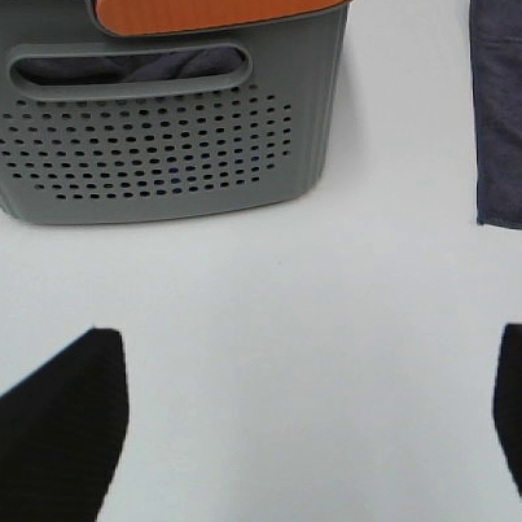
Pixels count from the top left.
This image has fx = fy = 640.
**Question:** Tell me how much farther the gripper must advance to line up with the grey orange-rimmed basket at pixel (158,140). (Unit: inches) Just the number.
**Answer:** 10.3

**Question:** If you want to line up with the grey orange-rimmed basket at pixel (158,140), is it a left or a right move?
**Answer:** left

